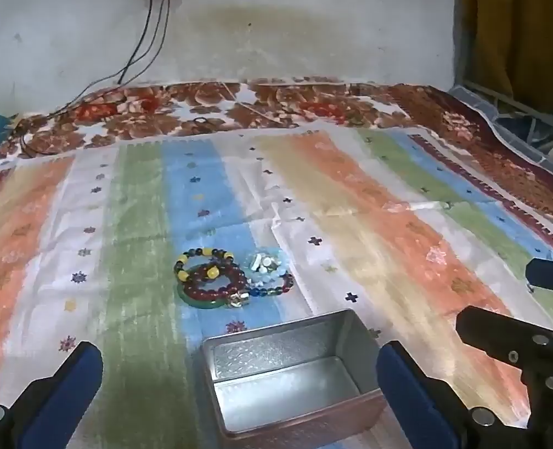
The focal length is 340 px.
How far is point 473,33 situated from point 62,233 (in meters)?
1.539

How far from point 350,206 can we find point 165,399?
0.430 m

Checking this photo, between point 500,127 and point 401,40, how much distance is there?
1.662ft

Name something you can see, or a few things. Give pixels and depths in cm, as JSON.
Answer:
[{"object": "open tin box", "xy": [292, 387], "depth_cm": 29.2}, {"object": "striped cloth", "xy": [42, 274], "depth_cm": 37.8}]

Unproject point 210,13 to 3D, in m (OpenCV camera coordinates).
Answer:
(-0.188, -0.674, 0.903)

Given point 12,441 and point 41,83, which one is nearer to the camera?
point 12,441

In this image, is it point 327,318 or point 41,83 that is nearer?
point 327,318

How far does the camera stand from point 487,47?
1000mm

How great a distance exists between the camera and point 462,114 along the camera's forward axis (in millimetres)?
1112

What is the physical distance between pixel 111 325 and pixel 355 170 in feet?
1.907

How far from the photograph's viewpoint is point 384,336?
1.135 ft

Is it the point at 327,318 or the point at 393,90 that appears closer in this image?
the point at 327,318

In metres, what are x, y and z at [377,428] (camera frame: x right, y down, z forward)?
(0.096, 0.180, 0.253)

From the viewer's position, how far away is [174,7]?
85.8 cm

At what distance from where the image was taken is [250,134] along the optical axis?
85.4 centimetres

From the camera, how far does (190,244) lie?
46.7 cm

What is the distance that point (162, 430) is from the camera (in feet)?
0.774

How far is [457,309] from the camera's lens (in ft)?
1.296
